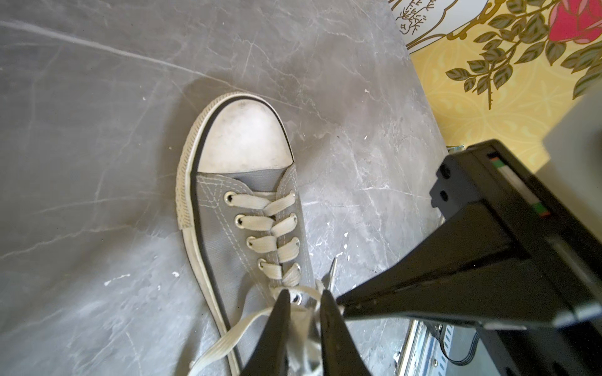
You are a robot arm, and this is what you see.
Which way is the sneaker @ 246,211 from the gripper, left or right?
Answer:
Looks like left.
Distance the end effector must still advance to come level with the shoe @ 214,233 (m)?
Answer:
0.046 metres along the approach axis.
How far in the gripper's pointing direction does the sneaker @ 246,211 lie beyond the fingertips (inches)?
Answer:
Something like 2.1 inches.
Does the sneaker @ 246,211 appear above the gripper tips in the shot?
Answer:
Yes.
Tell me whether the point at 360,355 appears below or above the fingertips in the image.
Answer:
In the image, the point at 360,355 is below the fingertips.
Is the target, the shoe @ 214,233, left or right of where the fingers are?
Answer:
The answer is left.
